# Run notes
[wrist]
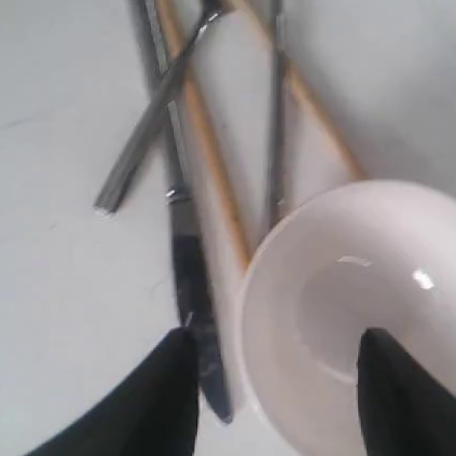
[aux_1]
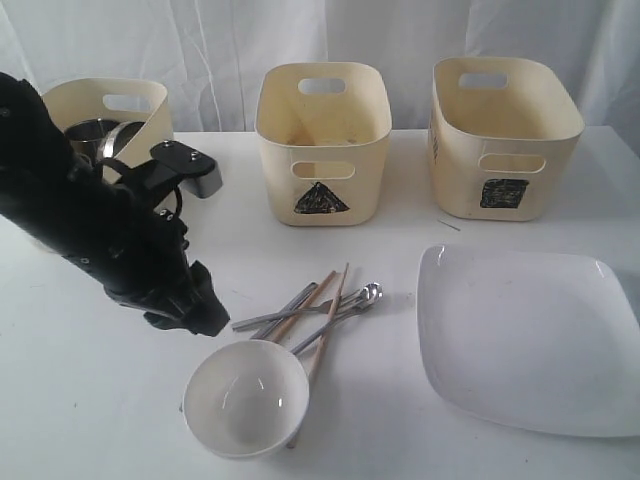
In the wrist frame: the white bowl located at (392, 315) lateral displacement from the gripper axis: 5.1 cm to the right
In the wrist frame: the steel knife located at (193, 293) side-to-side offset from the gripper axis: 3.5 cm to the left
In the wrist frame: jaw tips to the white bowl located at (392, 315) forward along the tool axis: 10.1 cm
